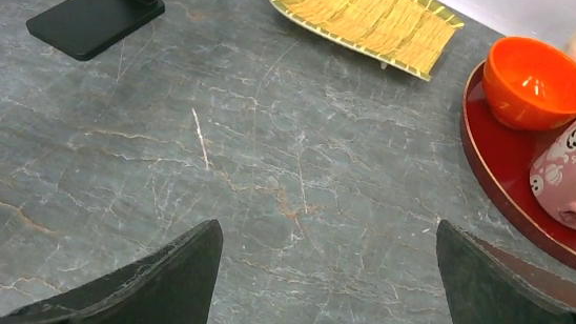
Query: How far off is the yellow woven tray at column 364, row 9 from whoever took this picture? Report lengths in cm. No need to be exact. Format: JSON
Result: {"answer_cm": 50}
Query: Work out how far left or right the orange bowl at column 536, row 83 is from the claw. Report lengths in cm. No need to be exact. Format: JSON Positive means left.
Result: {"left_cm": -22}
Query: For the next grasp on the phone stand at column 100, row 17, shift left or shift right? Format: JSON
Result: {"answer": "left"}
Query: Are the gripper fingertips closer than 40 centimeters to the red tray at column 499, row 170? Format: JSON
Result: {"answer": true}
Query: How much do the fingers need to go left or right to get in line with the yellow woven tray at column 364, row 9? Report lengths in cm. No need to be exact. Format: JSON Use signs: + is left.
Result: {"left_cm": -4}
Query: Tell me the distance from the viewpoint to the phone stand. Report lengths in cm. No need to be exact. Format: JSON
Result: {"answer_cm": 40}
